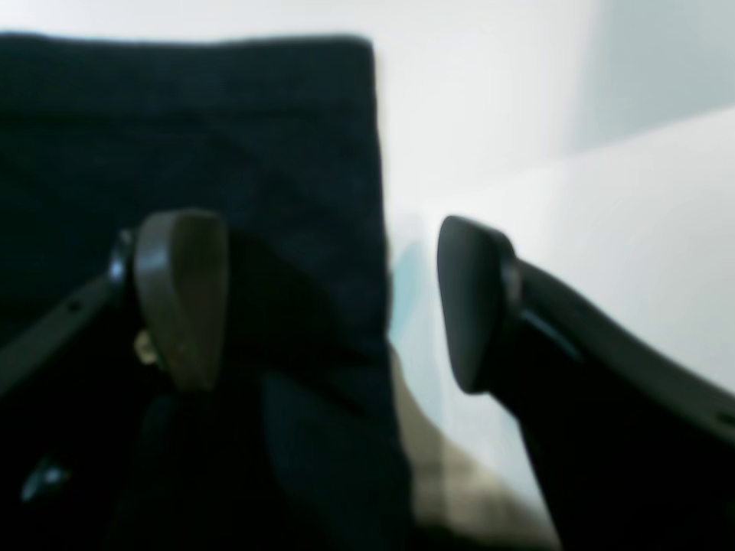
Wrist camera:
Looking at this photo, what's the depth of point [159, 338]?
7.5 centimeters

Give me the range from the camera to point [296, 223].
12.3 centimeters

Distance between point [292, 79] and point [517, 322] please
9.1 centimeters

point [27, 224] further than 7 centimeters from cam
yes

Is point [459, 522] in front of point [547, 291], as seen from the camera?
no

